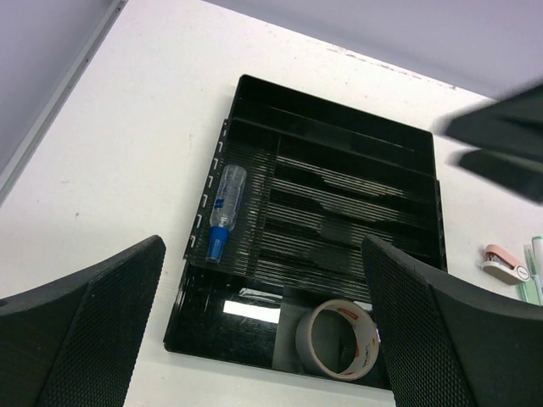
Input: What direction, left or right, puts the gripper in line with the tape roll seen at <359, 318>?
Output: Right
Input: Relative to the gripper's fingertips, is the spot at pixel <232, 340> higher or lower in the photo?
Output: Lower
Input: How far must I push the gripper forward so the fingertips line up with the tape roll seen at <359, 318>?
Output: 0.080 metres
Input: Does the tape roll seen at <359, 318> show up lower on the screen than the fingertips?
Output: Yes
